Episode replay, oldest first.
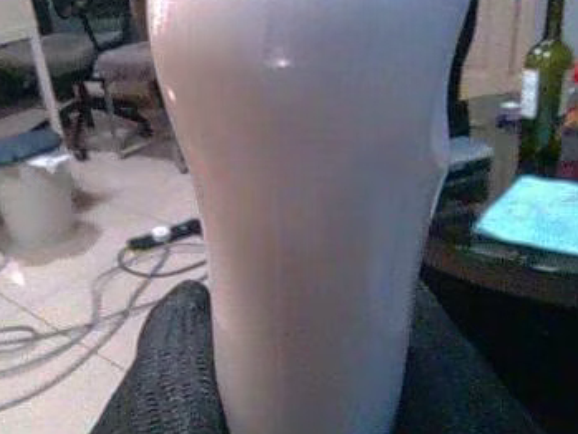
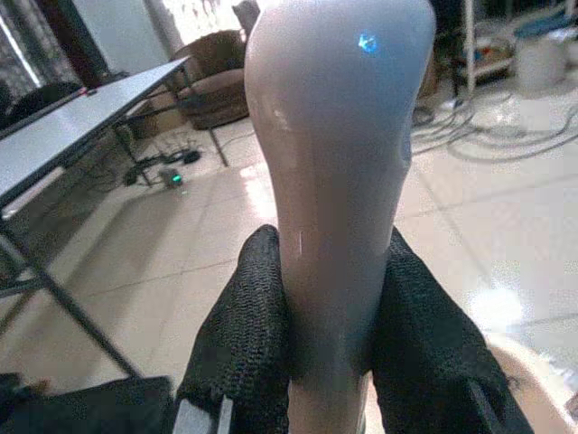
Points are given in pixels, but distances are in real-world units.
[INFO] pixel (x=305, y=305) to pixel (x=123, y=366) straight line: 1104 mm.
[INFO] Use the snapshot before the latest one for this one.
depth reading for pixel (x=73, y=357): 1369 mm.
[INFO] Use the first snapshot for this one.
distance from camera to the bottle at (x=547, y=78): 1031 mm.
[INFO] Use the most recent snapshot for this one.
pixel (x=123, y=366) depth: 992 mm.
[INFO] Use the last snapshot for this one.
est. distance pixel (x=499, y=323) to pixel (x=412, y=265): 969 mm.
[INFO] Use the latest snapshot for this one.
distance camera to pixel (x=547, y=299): 897 mm.
